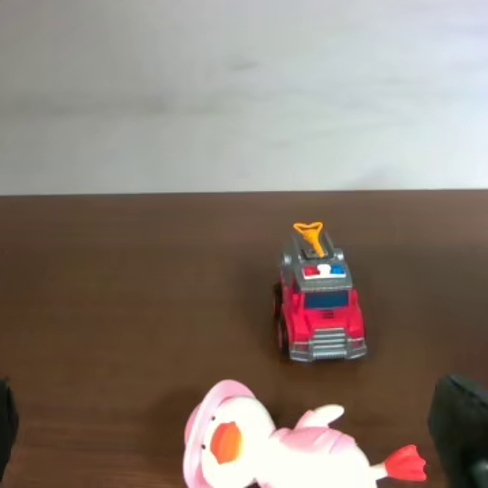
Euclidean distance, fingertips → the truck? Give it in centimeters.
approximately 24.4 cm

